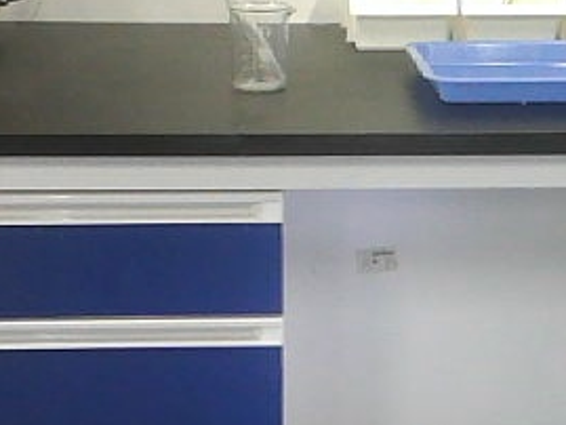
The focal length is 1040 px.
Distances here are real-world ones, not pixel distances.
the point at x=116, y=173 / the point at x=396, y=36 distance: 577 mm
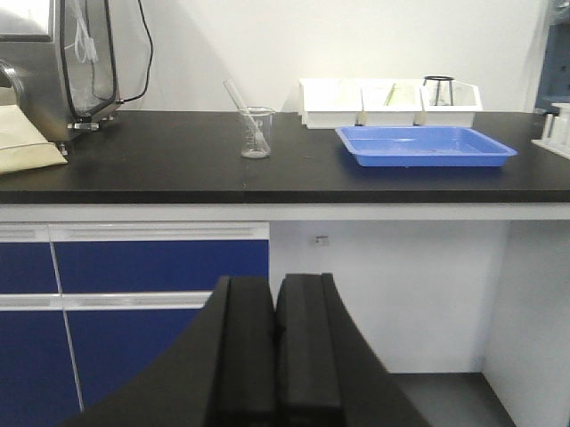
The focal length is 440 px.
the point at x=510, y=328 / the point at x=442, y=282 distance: 205 mm
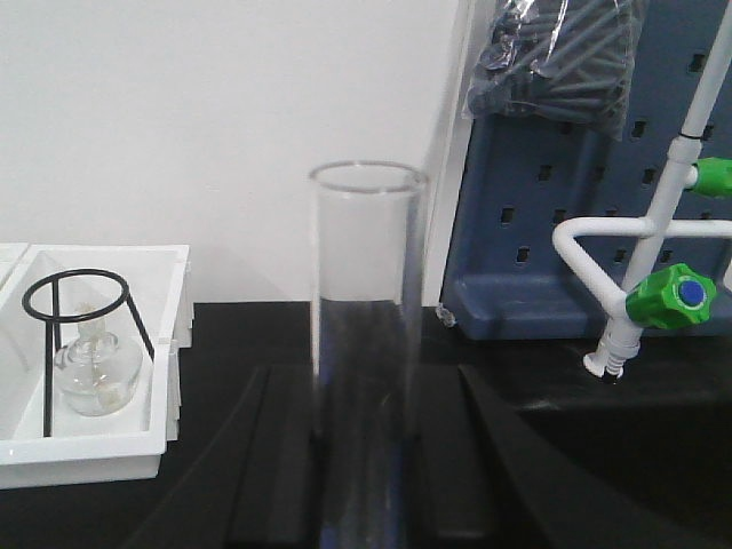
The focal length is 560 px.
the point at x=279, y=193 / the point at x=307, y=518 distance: 608 mm
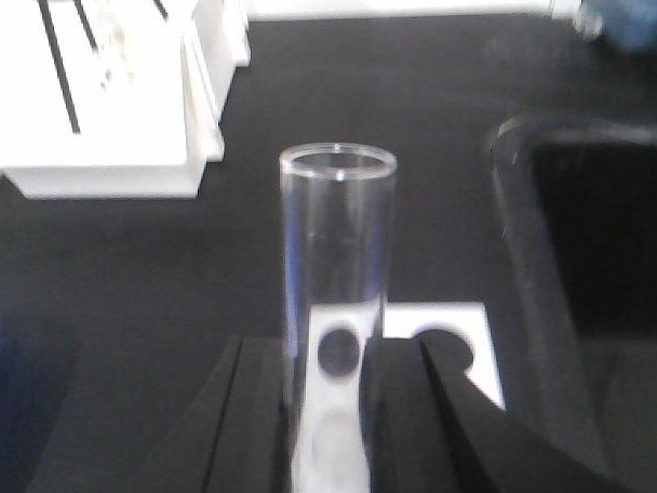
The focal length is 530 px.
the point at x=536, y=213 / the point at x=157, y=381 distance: 258 mm
